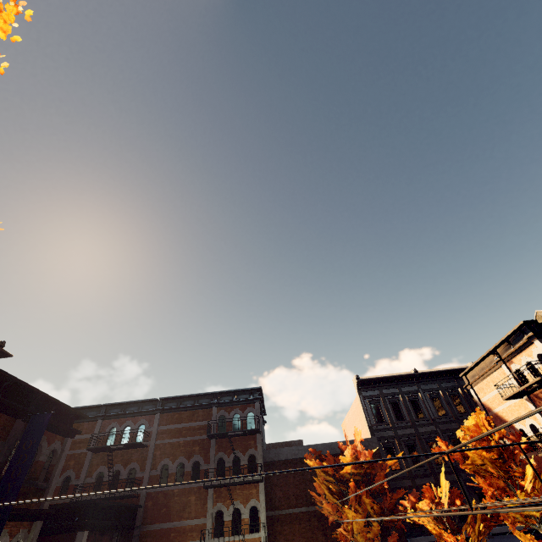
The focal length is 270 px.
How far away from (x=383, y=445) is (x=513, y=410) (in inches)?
340

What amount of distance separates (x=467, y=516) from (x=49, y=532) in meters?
23.2

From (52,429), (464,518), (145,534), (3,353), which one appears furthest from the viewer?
(464,518)

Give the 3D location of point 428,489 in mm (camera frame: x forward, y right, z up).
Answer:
(12156, 7085, -9820)

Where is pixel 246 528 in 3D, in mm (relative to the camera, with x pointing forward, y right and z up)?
(14945, -1331, -14175)

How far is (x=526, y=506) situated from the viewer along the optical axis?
2.92 m

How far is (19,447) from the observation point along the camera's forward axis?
9.62 meters

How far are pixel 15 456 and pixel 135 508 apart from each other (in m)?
9.55

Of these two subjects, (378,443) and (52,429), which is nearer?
(52,429)

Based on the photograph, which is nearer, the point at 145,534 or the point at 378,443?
the point at 145,534

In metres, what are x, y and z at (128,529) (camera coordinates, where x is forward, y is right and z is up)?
(14.73, -7.76, -14.07)

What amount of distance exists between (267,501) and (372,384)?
11.7 meters

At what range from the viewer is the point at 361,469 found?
12086 millimetres

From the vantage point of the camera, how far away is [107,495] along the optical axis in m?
16.1

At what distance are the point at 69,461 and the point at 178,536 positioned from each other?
28.3ft

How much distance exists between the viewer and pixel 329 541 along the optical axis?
16172 millimetres

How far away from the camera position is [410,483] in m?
18.5

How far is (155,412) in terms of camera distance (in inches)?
750

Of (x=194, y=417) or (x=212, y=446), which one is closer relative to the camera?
(x=212, y=446)

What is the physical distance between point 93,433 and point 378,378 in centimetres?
2167

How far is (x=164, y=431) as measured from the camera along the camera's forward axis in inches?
724

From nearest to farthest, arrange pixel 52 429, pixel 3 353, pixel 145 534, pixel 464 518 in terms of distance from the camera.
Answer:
pixel 52 429, pixel 145 534, pixel 3 353, pixel 464 518

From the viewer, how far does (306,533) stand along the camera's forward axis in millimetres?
16438
